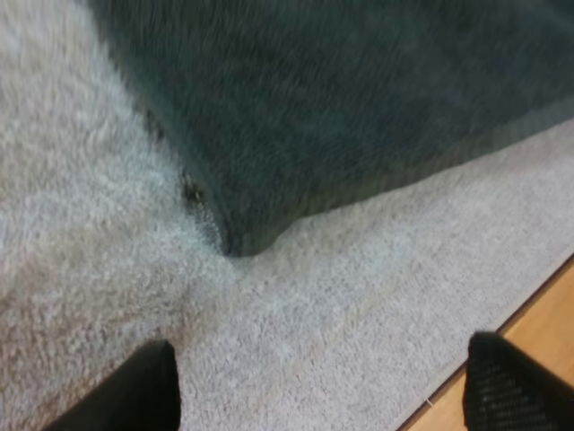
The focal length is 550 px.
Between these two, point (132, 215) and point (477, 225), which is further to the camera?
point (477, 225)

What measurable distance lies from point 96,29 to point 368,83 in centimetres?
11.4

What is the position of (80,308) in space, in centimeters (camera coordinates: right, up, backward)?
(-7.3, -2.8, -18.4)

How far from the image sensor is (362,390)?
0.246m

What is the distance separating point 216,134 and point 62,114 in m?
0.052

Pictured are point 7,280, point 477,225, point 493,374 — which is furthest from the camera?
point 477,225

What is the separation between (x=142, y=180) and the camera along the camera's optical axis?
19.5cm

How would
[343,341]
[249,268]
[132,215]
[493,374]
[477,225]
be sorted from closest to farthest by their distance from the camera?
[493,374] → [132,215] → [249,268] → [343,341] → [477,225]

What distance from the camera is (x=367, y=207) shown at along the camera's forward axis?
248mm

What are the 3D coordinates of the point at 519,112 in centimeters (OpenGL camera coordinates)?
(12.1, 6.2, -30.2)

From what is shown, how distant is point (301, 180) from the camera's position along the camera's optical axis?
0.221 metres

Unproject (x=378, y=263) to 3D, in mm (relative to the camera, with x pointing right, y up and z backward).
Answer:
(37, -18, -251)

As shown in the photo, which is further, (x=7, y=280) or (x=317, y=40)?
(x=317, y=40)

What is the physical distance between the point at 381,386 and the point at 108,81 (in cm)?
17.3

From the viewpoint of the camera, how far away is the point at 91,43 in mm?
187

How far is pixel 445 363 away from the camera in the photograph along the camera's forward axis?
0.898 feet

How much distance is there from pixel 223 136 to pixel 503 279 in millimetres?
178

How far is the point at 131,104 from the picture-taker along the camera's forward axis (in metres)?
0.193

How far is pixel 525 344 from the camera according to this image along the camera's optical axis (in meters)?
0.304

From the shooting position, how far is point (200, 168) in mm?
202

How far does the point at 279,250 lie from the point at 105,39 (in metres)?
0.100

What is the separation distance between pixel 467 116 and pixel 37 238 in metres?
0.206

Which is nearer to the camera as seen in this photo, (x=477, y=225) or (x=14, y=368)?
(x=14, y=368)
